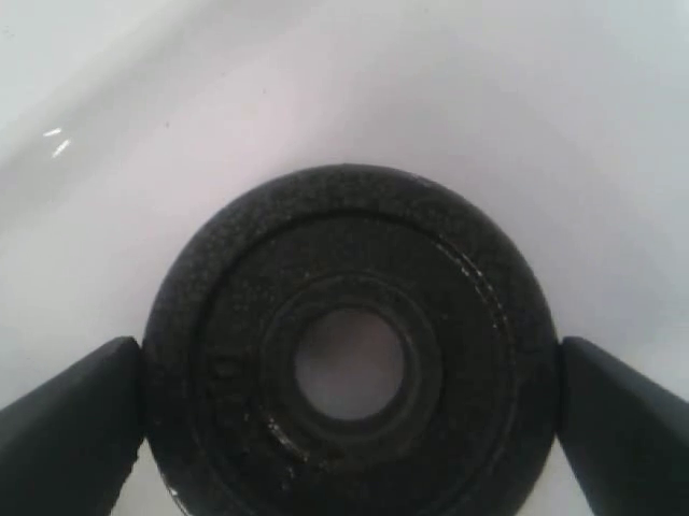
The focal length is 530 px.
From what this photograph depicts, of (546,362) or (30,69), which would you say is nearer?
(546,362)

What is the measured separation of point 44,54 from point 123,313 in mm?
78

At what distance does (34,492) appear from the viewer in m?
0.079

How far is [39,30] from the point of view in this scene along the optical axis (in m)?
0.154

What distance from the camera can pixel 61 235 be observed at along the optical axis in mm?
147

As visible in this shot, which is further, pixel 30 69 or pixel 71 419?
pixel 30 69

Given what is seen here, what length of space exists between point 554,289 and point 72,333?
0.440 ft

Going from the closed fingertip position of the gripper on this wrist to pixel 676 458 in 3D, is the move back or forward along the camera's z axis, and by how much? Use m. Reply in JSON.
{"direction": "back", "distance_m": 0.042}

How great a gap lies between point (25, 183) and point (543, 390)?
143mm

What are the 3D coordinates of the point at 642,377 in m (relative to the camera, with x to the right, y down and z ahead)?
(0.054, 0.026, 0.097)

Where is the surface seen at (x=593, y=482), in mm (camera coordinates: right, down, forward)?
(48, 47, 102)

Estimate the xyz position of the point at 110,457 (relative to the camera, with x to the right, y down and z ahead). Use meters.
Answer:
(-0.044, 0.043, 0.102)

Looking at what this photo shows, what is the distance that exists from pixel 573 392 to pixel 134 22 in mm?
149

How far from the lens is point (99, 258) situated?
0.147 m

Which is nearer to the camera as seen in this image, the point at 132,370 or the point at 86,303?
the point at 132,370

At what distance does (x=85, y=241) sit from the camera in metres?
0.147

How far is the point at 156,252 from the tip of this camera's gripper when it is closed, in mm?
66

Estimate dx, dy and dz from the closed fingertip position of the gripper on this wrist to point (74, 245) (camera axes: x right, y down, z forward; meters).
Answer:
(-0.075, -0.029, 0.028)

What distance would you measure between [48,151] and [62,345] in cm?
5.4

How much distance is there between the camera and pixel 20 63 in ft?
0.501

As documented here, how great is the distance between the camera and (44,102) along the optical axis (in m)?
0.151

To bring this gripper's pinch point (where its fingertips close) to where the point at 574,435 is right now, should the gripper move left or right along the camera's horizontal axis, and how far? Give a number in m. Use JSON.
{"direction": "right", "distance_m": 0.046}

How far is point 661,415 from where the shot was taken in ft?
0.275

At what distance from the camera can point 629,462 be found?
0.091 meters

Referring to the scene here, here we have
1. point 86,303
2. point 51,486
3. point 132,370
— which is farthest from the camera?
point 86,303

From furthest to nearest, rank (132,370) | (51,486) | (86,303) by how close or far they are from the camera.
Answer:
(86,303)
(132,370)
(51,486)

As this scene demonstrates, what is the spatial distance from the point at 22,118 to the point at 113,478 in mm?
104
